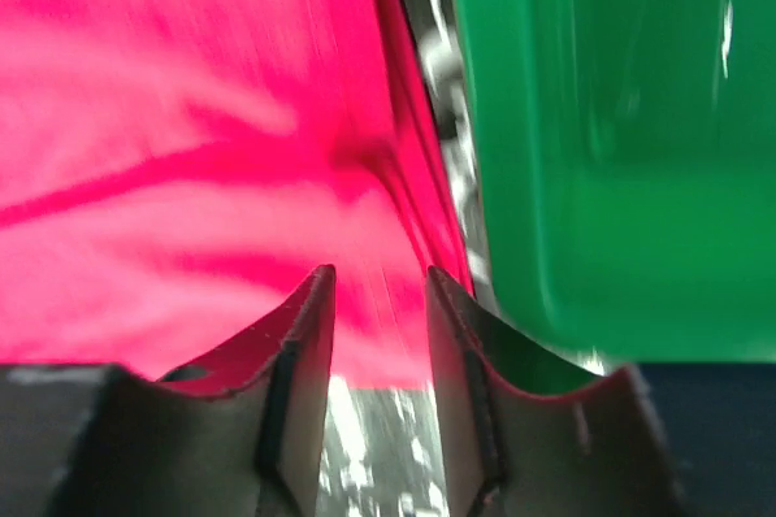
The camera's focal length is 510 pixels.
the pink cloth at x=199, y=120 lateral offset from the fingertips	6.5 centimeters to the left.
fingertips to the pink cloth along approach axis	6.2 centimeters.
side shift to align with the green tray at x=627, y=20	6.2 centimeters to the right.
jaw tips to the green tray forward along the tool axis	3.4 centimeters.
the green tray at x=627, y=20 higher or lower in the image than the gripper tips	Higher.
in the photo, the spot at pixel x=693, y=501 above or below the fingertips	Below.
